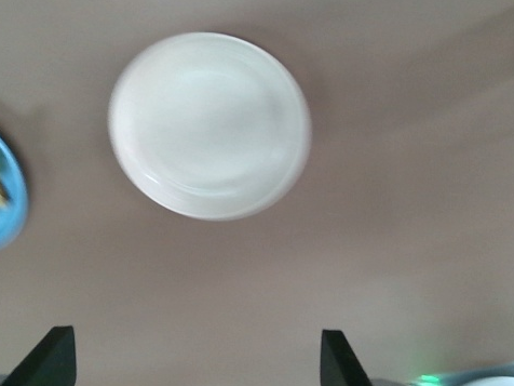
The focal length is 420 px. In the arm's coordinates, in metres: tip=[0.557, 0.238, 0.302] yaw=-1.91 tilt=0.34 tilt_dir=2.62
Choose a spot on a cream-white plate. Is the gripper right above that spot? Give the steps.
Cream-white plate: pixel (211, 123)
Where the gripper would land: (233, 115)
Offset right in the image ≈ -0.024 m
Offset up in the image ≈ -0.010 m
Image right, in the arm's axes = (cos(yaw), sin(yaw)) = (cos(-1.91), sin(-1.91)) = (-0.333, -0.943)
Image up, in the arm's axes = (-sin(yaw), cos(yaw)) = (0.943, -0.333)
Move = offset right × image right + offset up × image up = -0.024 × (-0.333, -0.943) + (-0.010) × (0.943, -0.333) = (-0.001, 0.026) m
New position = tip + move = (0.557, 0.238) + (-0.001, 0.026) = (0.556, 0.264) m
Length of the move = √((-0.001)² + 0.026²) = 0.026 m
Lined up (within 0.02 m)? 0.026 ≥ 0.02, so no
